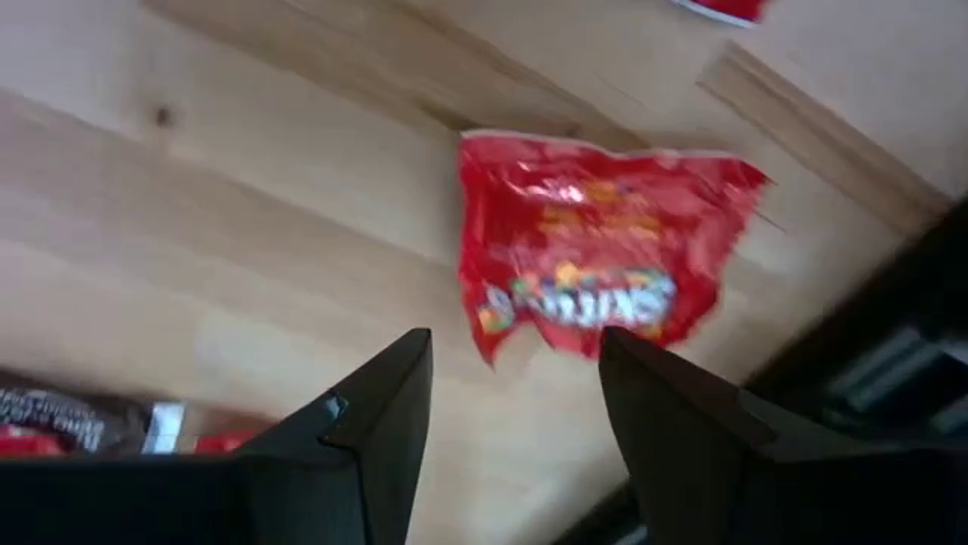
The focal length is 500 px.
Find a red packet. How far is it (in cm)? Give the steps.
Position in the image: (602, 229)
Endpoints: (463, 246), (732, 246)
Size in pixels = 732 − 463 = 269 px
Real size ≈ 7.5 cm
Depth = focal length × real size ÷ size in pixels = 500 × 7.5 ÷ 269 = 13.9 cm
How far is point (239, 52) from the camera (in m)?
0.11
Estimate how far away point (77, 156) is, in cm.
12.4
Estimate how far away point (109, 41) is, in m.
0.11
